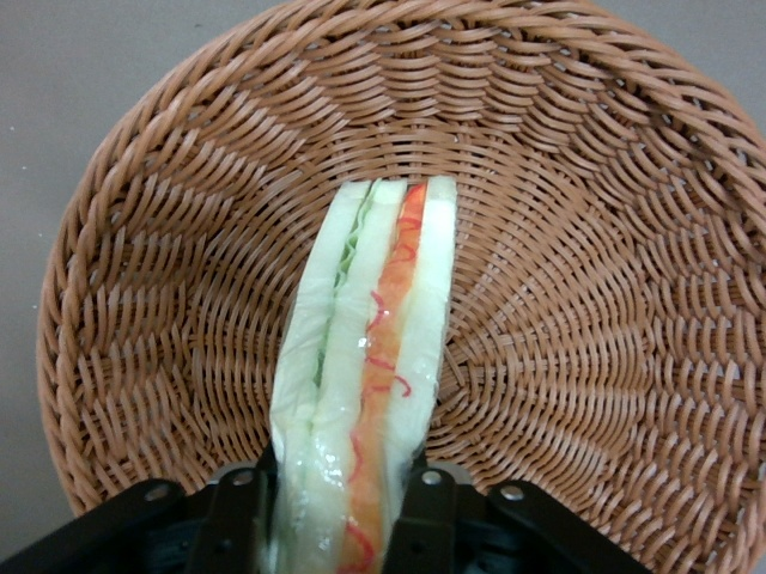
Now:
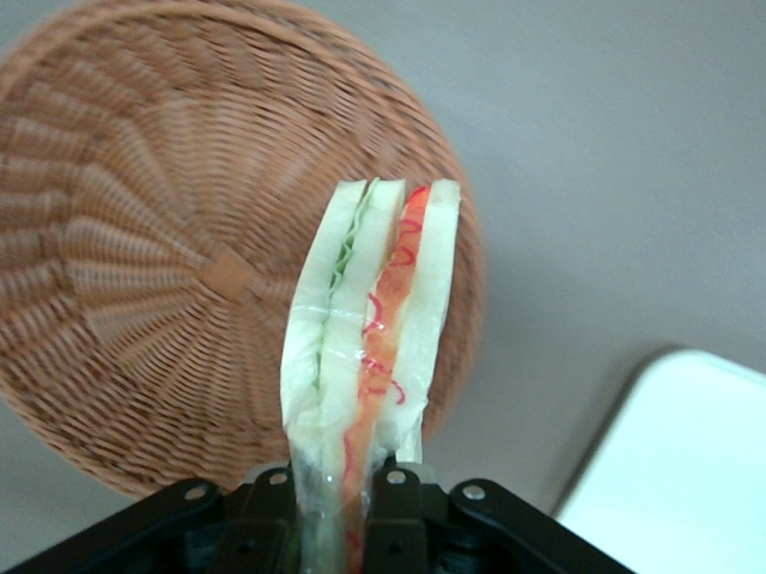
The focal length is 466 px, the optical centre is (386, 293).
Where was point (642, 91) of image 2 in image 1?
out of view
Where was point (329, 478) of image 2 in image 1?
moved
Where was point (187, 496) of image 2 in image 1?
on the gripper
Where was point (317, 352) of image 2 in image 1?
moved
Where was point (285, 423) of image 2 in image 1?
moved
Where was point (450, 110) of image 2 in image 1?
hidden
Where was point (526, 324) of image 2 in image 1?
hidden
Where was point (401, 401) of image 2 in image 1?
moved
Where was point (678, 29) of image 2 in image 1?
out of view
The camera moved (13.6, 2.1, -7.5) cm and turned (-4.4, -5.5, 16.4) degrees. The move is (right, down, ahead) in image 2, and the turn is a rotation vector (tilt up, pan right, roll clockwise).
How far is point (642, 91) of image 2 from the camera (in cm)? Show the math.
In image 1: out of view, so can't triangulate
Estimated depth ≈ 26.7 cm
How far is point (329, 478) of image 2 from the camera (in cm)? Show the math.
In image 1: it moved, so can't triangulate
Estimated depth ≈ 11.8 cm
